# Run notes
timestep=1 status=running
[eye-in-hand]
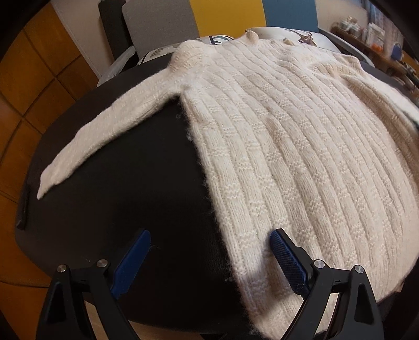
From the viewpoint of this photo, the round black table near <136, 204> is 6.3 inches away.
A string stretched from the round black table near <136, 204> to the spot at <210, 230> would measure 3.4 inches.
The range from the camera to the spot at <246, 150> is 5.6 inches.
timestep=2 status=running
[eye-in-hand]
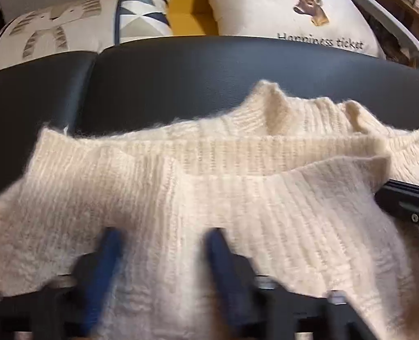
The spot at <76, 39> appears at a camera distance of 16.0 inches.
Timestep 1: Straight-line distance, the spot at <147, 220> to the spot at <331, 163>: 7.3 inches.
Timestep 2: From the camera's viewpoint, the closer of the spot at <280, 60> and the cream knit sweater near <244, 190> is the cream knit sweater near <244, 190>.
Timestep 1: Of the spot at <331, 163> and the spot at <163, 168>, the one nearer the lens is the spot at <331, 163>.
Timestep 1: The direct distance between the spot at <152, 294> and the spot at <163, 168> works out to 5.3 inches.
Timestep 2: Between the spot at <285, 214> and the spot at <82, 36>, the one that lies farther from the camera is the spot at <82, 36>.
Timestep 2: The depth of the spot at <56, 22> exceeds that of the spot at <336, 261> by 11.7 inches.
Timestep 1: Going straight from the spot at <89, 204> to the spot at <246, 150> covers 8.3 inches.
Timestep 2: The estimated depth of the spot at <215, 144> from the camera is 6.0 inches.
